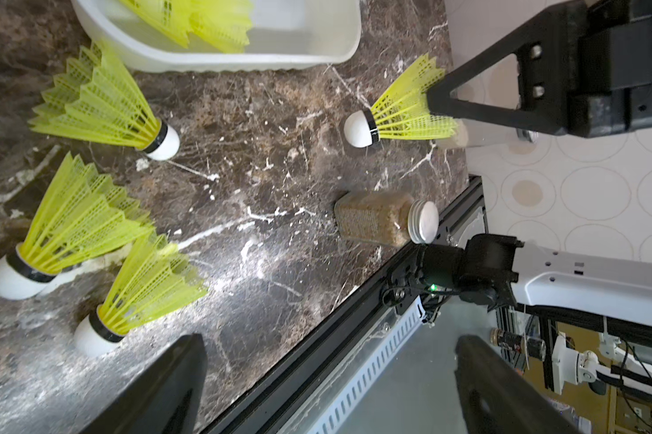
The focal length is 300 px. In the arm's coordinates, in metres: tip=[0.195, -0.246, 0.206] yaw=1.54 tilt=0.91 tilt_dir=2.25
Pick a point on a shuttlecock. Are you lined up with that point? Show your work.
Shuttlecock: pixel (156, 286)
Where the gripper would land if lowered vertically: (179, 273)
Error right in the image ≈ -0.012 m
Error up in the image ≈ -0.007 m
Image right, in the arm's axes = (cos(yaw), sin(yaw)) = (cos(1.54), sin(1.54)) = (0.031, 1.000)
Image up, in the arm's axes = (-sin(yaw), cos(yaw)) = (-1.000, 0.031)
Move = error right * image right + error up * image up = -0.012 * (0.031, 1.000) + (-0.007) * (-1.000, 0.031) = (0.007, -0.012) m
Target = tip + move = (0.195, -0.246) + (0.007, -0.012) = (0.202, -0.258) m
Length of the move = sqrt(0.007^2 + (-0.012)^2) = 0.014 m
Lined up (within 0.02 m)? 0.014 < 0.02, so yes
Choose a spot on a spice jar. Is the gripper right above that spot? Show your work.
Spice jar: pixel (382, 217)
Where the gripper would land if lowered vertically: (179, 273)
Error right in the image ≈ 0.197 m
Error up in the image ≈ 0.027 m
Image right, in the arm's axes = (cos(yaw), sin(yaw)) = (cos(1.54), sin(1.54)) = (0.031, 1.000)
Image up, in the arm's axes = (-sin(yaw), cos(yaw)) = (-1.000, 0.031)
Move = error right * image right + error up * image up = 0.197 * (0.031, 1.000) + 0.027 * (-1.000, 0.031) = (-0.021, 0.198) m
Target = tip + move = (0.195, -0.246) + (-0.021, 0.198) = (0.174, -0.048) m
Length of the move = sqrt((-0.021)^2 + 0.198^2) = 0.199 m
Lined up (within 0.02 m)? 0.199 >= 0.02, so no
